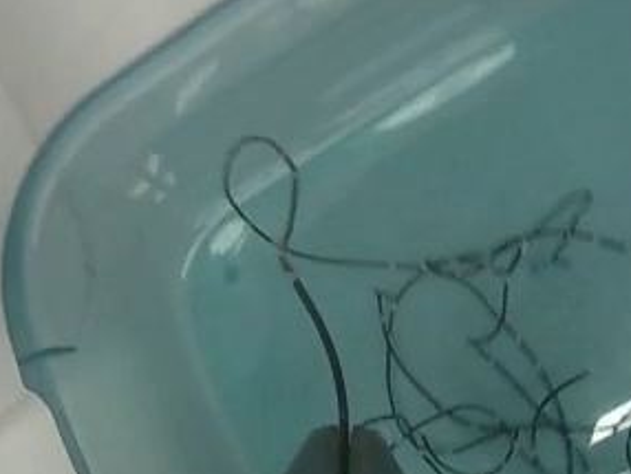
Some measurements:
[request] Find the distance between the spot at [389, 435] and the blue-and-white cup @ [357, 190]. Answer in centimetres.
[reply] I can't find the blue-and-white cup in this picture.
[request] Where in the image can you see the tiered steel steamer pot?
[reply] I'd need a view that shows the tiered steel steamer pot, and this one doesn't.
